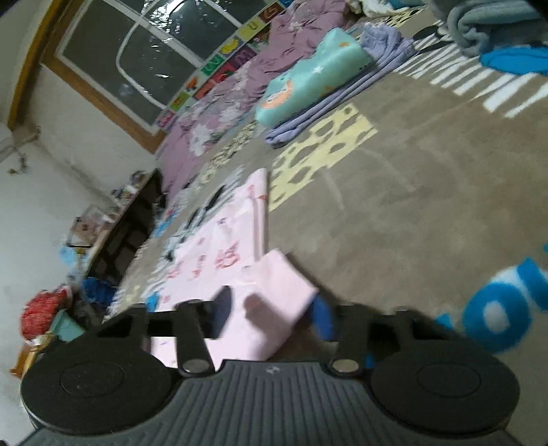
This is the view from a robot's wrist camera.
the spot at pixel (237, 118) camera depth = 122.6 centimeters
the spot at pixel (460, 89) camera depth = 14.8 centimeters
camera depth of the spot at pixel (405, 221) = 13.2 centimeters
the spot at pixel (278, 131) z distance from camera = 37.2 centimeters
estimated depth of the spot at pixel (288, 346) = 13.0 centimeters
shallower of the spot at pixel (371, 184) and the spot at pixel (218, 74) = The spot at pixel (371, 184)
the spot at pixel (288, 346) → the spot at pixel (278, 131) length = 32.4 centimeters
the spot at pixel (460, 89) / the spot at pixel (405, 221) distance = 14.5 centimeters
